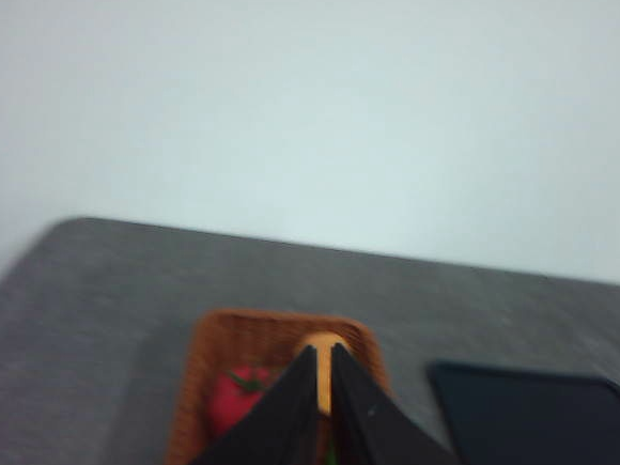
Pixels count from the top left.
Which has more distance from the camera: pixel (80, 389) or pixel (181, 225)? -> Pixel (181, 225)
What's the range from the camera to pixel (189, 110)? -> Roughly 27.9 inches
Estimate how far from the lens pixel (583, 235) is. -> Roughly 33.9 inches
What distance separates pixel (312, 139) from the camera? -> Roughly 29.1 inches
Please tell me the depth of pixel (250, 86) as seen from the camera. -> Roughly 27.3 inches
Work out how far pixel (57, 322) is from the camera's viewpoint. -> Roughly 22.2 inches
